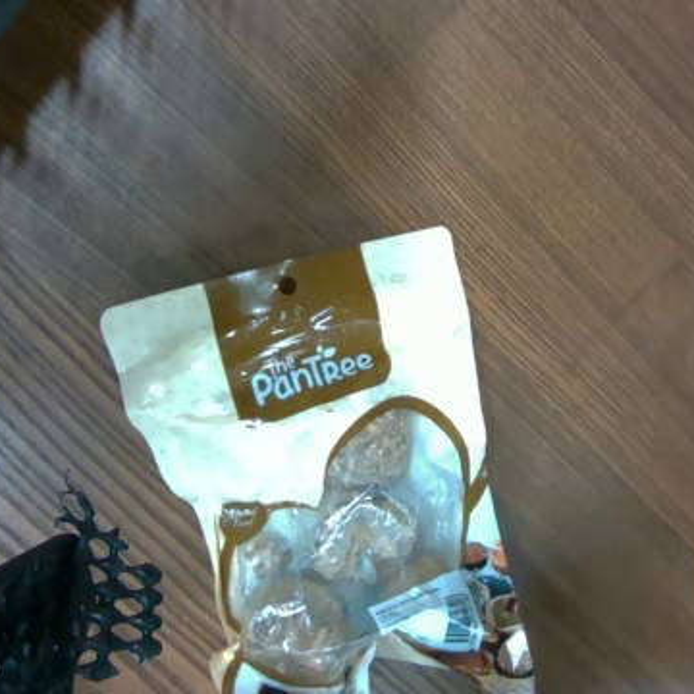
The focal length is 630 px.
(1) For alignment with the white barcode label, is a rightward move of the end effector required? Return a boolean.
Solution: true
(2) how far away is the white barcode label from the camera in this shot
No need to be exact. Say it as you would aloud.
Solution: eleven inches
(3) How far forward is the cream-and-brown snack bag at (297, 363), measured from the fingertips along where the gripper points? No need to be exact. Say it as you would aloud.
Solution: six inches
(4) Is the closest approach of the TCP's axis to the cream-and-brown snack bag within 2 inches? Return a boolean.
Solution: false
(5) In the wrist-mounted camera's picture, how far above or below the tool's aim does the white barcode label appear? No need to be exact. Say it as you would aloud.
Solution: down by six inches
